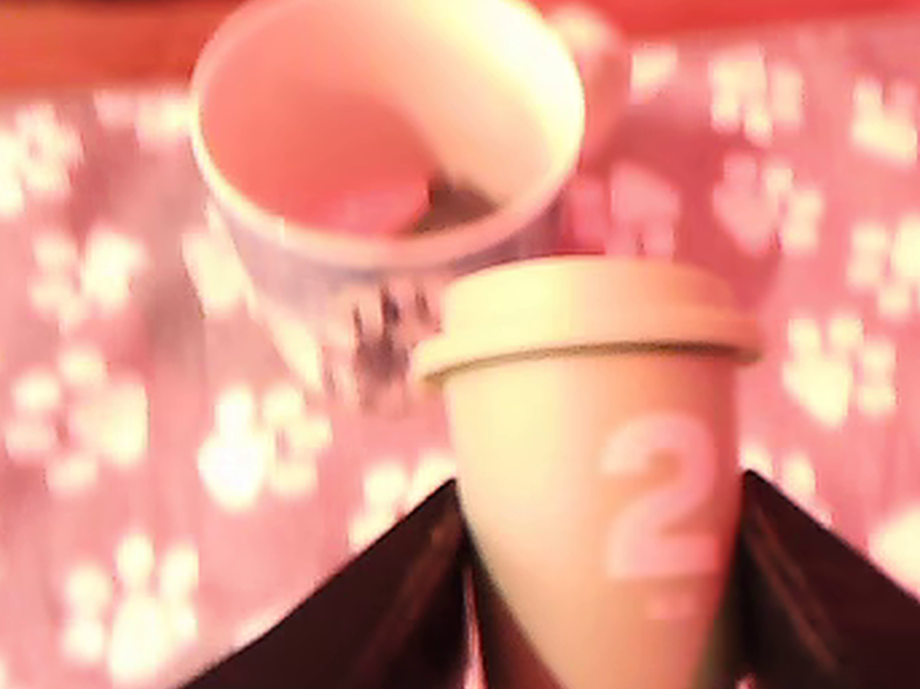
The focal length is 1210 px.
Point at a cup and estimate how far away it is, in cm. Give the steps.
Position in the image: (586, 368)
Edges: (460, 495), (736, 510)
Apparent span = sqrt((736 - 460)^2 + (510 - 495)^2) = 276 px
Real span ≈ 2.6 cm
Distance from the camera = focal length * real span / apparent span = 1210 * 2.6 / 276 = 11.4 cm
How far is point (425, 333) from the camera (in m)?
0.260
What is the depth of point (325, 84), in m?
0.291
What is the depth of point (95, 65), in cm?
36.3
